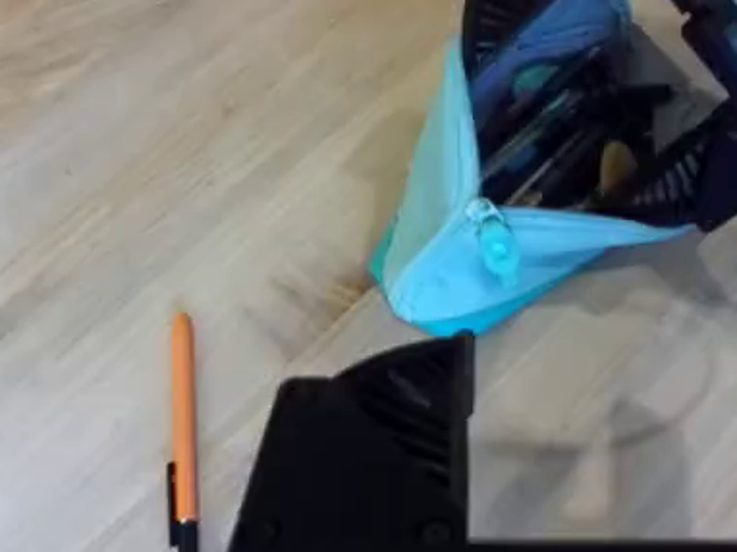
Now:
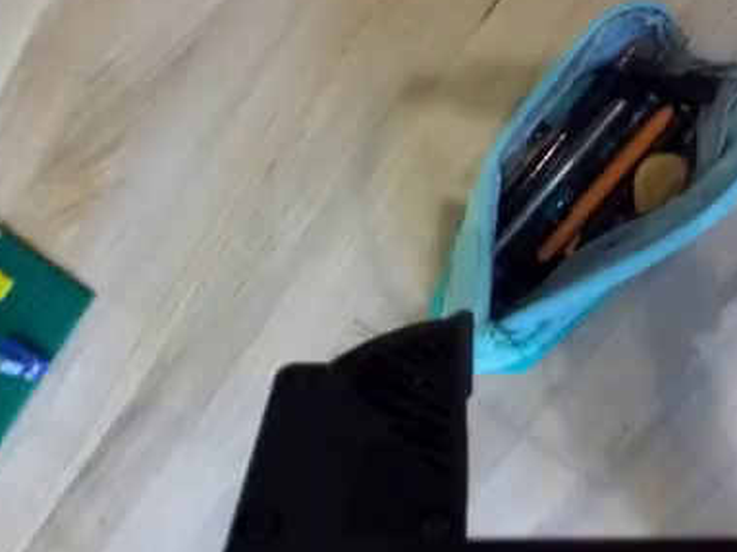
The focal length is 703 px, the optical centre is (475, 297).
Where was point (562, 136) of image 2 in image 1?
[532, 105]
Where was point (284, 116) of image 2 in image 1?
[257, 68]
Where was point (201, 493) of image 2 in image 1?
[34, 450]
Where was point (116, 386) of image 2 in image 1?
out of view
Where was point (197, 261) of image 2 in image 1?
[121, 183]
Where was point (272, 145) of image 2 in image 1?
[238, 90]
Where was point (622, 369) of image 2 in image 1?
[566, 357]
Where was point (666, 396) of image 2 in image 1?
[611, 392]
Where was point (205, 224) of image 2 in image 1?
[142, 149]
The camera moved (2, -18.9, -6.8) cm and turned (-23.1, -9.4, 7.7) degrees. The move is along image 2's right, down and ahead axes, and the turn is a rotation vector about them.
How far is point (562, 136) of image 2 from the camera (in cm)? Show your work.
Same point in image 1: (532, 105)
Lens distortion: small
Without the rotation = (532, 105) rotated by (23.1, 9.4, -7.7) degrees = (624, -289)
Shift in y = -289 - 136 = -425 px
Pixels from centre = -289 - 297 = -586 px
Depth = (focal length × move down - pixels from centre × move ahead) / shift = (703 × (-18.9) - (-586) × (-6.8)) / (-425) = (-13286.7 - 3984.8) / (-425) = -17271.5 / (-425) = 40.6 cm
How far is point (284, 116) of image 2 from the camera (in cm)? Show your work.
Same point in image 1: (257, 68)
Lens distortion: small
Without the rotation = (257, 68) rotated by (23.1, 9.4, -7.7) degrees = (288, -260)
Shift in y = -260 - 116 = -376 px
Pixels from centre = -260 - 297 = -557 px
Depth = (focal length × move down - pixels from centre × move ahead) / shift = (703 × (-18.9) - (-557) × (-6.8)) / (-376) = (-13286.7 - 3787.6) / (-376) = -17074.3 / (-376) = 45.4 cm
